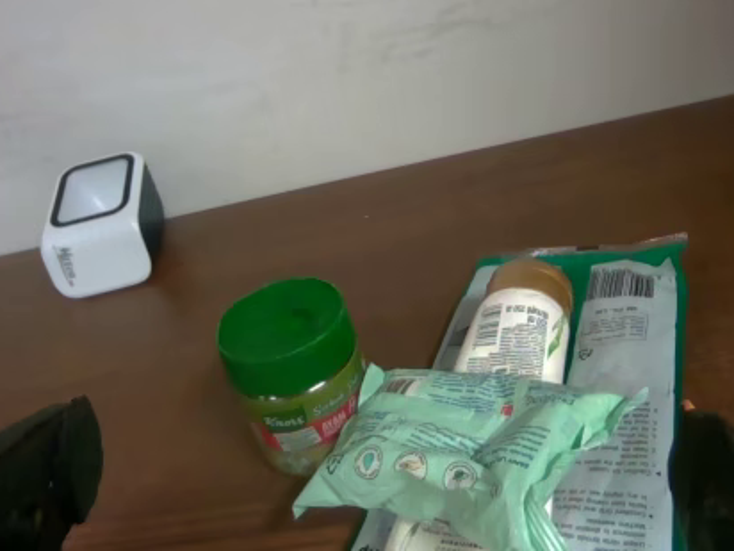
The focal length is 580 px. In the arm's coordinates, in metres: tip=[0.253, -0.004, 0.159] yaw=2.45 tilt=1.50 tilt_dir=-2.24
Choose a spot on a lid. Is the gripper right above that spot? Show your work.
Lid: pixel (287, 336)
Spot straight below the gripper: below the picture
Offset right in the picture: about -0.060 m
Offset up in the picture: about 0.145 m
Picture right, in the arm's axes = (cos(yaw), sin(yaw)) = (cos(2.45), sin(2.45)) = (-0.770, 0.638)
Picture up, in the arm's axes = (-sin(yaw), cos(yaw)) = (-0.638, -0.770)
Move = offset right * picture right + offset up * picture up = -0.060 * (-0.770, 0.638) + 0.145 * (-0.638, -0.770) = (-0.046, -0.150) m
Target = tip + move = (0.253, -0.004) + (-0.046, -0.150) = (0.207, -0.154) m
Length of the move = sqrt((-0.046)^2 + (-0.150)^2) = 0.157 m
Lined up (within 0.02 m)? 0.157 >= 0.02, so no
